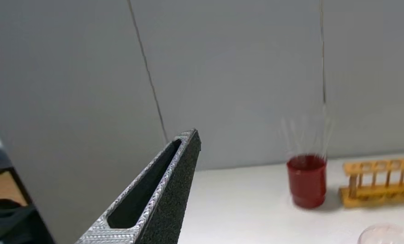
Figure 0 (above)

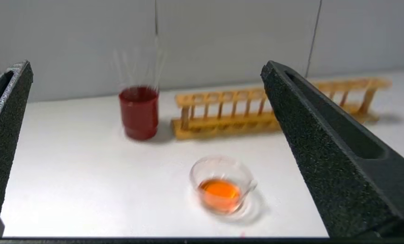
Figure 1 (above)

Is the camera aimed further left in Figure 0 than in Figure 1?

yes

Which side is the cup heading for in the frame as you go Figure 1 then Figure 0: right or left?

right

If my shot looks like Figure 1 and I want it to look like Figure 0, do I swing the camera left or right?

left

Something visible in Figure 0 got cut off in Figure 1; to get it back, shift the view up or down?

up

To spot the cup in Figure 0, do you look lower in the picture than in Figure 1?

yes

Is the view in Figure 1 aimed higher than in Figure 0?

no

